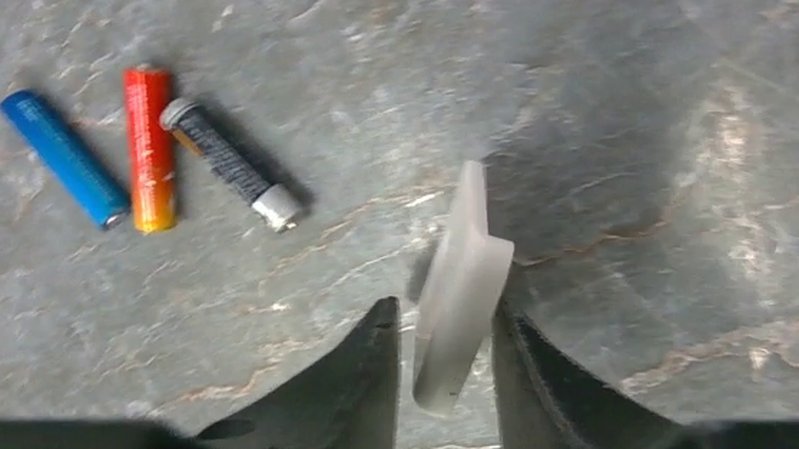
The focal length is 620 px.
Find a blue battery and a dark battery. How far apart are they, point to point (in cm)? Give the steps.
Blue battery: at (56, 145), depth: about 16.8 cm
Dark battery: at (267, 196), depth: about 15.5 cm
Difference across the image: about 6.4 cm
Depth difference = 16.8 - 15.5 = 1.3 cm
Total distance = sqrt(difference across the image^2 + depth difference^2) = sqrt(6.4^2 + 1.3^2) = 6.5 cm
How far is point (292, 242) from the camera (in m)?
0.166
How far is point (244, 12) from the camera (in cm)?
15.1
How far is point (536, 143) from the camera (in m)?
0.142
